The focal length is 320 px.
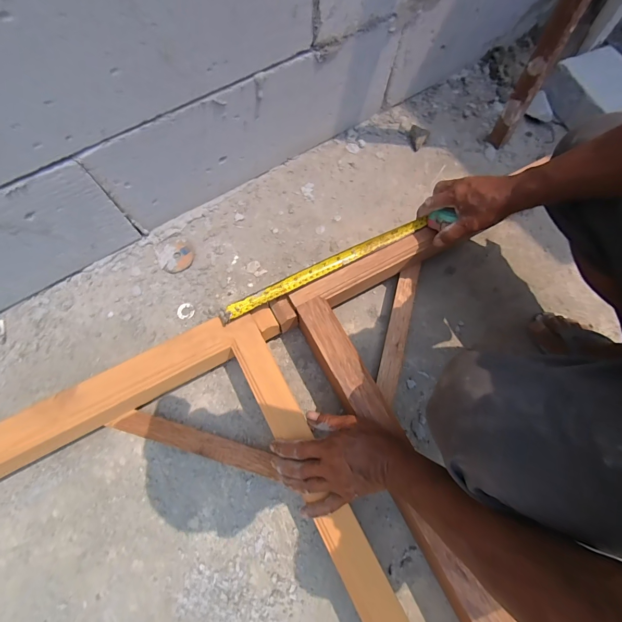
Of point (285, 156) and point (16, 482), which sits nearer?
point (16, 482)

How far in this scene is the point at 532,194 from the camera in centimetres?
39.3

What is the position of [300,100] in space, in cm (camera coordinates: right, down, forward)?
(-1.9, -39.4, 59.8)

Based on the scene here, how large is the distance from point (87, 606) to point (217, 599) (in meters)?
0.186

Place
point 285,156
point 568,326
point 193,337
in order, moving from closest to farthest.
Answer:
point 193,337 < point 568,326 < point 285,156

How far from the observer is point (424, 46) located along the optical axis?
663 millimetres

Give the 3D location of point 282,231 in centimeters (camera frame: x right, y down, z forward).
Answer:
(-5.9, -16.3, 65.2)

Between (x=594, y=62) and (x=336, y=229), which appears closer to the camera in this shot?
(x=336, y=229)

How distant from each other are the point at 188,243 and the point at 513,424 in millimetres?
593

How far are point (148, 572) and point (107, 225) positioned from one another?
0.557 metres

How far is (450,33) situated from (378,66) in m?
0.195

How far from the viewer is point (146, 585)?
0.465m

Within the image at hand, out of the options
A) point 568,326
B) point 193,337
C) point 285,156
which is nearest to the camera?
point 193,337

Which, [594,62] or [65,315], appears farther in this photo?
[594,62]

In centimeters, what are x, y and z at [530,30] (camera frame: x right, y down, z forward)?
(57.3, -73.2, 83.4)

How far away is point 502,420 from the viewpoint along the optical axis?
0.246m

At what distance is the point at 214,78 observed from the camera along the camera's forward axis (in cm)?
46.3

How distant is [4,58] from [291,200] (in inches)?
17.38

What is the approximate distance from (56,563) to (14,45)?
2.162ft

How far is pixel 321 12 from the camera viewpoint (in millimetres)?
479

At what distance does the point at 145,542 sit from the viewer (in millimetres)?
478

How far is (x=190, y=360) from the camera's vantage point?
468 millimetres

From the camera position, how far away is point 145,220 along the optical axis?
597 mm
